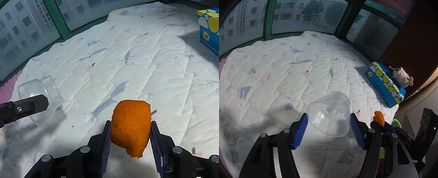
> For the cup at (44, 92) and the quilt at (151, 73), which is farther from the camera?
quilt
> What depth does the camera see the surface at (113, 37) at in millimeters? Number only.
421
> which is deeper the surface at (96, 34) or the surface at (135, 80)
surface at (96, 34)
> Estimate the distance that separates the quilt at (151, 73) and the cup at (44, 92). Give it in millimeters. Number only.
194
